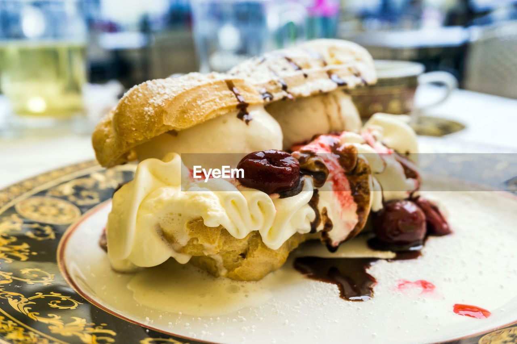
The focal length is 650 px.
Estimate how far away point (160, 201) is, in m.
0.22
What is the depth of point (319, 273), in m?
0.23
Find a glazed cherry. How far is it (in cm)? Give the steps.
Pixel: (270, 171)
Edges: (236, 167), (299, 172)
Apparent span = √((299 − 236)² + (172 − 167)²) = 63 px
Physical span ≈ 2.1 cm
Distance = focal length × physical span ÷ apparent span = 650 × 2.1 ÷ 63 = 21.7 cm
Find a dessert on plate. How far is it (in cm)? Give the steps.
Pixel: (273, 161)
Edges: (102, 163), (415, 148)
Apparent span = √((415 − 102)² + (163 − 148)²) = 313 px
Physical span ≈ 11.3 cm
Distance = focal length × physical span ÷ apparent span = 650 × 11.3 ÷ 313 = 23.5 cm
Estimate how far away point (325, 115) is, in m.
0.27
